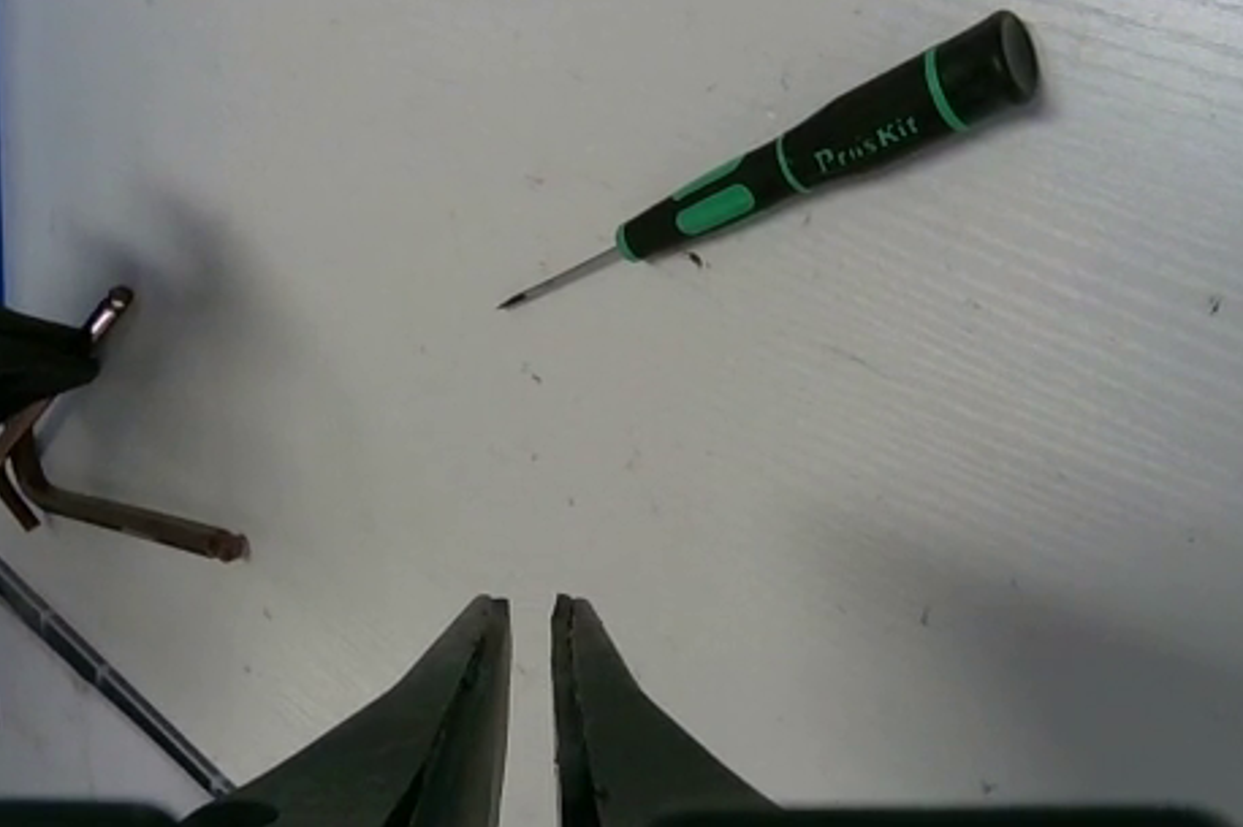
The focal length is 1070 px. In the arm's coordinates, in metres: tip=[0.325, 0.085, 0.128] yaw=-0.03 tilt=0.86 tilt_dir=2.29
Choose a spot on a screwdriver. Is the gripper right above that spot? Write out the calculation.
Screwdriver: at (983, 71)
Where the gripper would land: (875, 457)
Offset right in the image ≈ 0.021 m
Offset up in the image ≈ 0.078 m
Image right, in the arm's axes = (cos(yaw), sin(yaw)) = (cos(-0.03), sin(-0.03)) = (1.000, -0.030)
Image up, in the arm's axes = (-sin(yaw), cos(yaw)) = (0.030, 1.000)
Move = offset right * image right + offset up * image up = 0.021 * (1.000, -0.030) + 0.078 * (0.030, 1.000) = (0.023, 0.077) m
New position = tip + move = (0.325, 0.085) + (0.023, 0.077) = (0.348, 0.162) m
Length of the move = sqrt(0.023^2 + 0.077^2) = 0.080 m
Lined up (within 0.02 m)? 0.080 >= 0.02, so no
